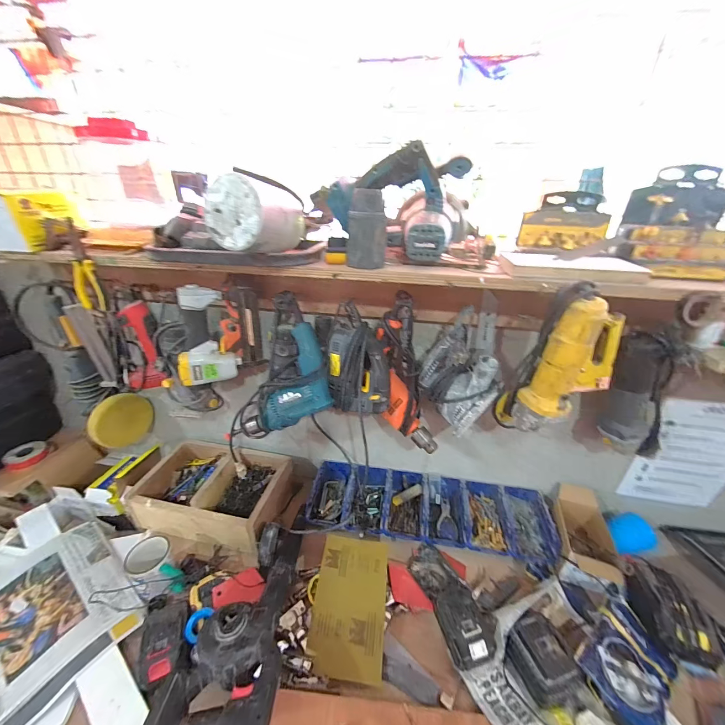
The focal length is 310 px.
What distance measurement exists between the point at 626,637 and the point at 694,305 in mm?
585

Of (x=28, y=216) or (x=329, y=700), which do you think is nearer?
(x=329, y=700)

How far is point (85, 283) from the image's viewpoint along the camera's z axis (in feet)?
2.001

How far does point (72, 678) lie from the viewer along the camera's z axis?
514 mm

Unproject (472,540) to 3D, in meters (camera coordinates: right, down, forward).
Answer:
(0.261, 0.420, 0.738)

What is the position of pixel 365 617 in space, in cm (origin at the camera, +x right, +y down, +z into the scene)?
(0.6, 48.3, 59.2)

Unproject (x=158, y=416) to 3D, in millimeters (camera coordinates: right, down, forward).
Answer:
(-595, 159, 912)

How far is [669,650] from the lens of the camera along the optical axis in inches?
21.70

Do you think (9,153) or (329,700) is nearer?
(329,700)

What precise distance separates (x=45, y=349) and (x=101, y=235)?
0.451 meters

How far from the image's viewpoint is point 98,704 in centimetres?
48.6

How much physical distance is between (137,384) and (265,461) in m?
0.375

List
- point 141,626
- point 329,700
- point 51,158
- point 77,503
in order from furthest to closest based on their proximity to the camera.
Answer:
1. point 77,503
2. point 51,158
3. point 141,626
4. point 329,700

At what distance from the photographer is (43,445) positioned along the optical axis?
0.843 meters

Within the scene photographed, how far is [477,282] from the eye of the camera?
51.2 centimetres

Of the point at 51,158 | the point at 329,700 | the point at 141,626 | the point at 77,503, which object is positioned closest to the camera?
the point at 329,700

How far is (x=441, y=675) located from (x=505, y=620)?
0.148 metres

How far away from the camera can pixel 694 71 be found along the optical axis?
0.639 metres

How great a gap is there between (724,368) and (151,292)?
44.45 inches

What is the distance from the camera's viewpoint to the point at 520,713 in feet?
1.647

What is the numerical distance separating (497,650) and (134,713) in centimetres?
60.9

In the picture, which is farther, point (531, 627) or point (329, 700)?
point (531, 627)

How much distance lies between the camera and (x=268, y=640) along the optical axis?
494 mm
